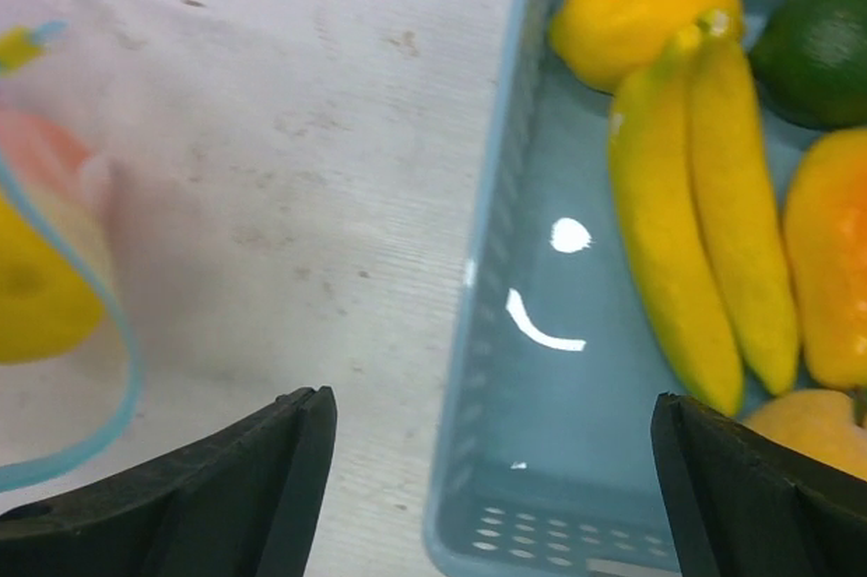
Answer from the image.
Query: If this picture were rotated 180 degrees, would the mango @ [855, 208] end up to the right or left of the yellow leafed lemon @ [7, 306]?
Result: left
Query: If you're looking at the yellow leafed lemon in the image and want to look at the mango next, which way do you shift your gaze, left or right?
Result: right
